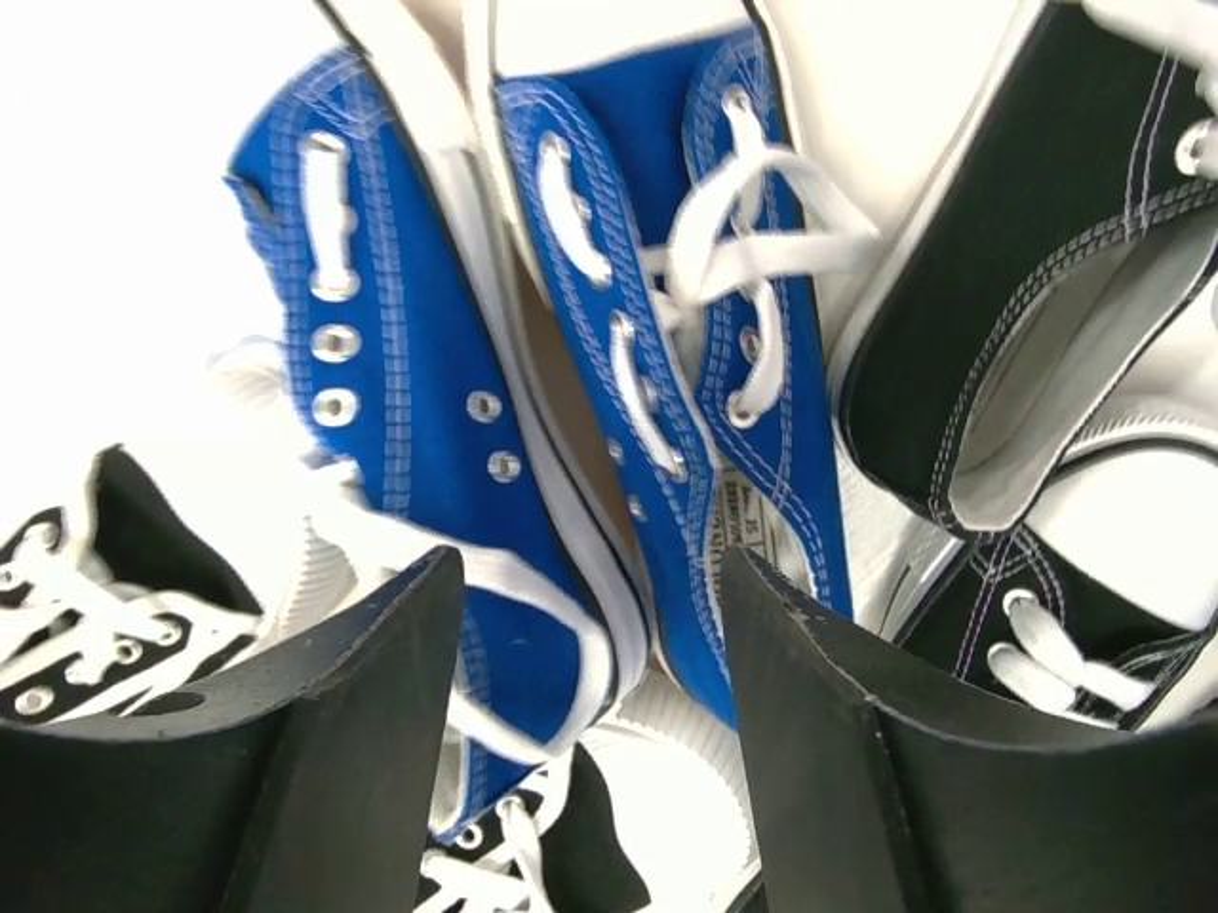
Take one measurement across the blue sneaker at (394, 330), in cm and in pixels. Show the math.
Physical size ≈ 18.5 cm
Opposite edges: (305, 72), (545, 761)
Size in the image = √((545 − 305)² + (761 − 72)²) = 730 px
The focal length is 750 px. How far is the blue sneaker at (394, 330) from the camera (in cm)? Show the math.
Distance = focal length × physical size / size in the image = 750 × 18.5 / 730 = 19.0 cm
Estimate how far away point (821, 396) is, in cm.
21.4
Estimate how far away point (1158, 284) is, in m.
0.17
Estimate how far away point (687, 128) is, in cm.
19.7
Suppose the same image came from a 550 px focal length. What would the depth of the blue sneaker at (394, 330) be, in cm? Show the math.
Distance = focal length × physical size / size in the image = 550 × 18.5 / 730 = 13.9 cm
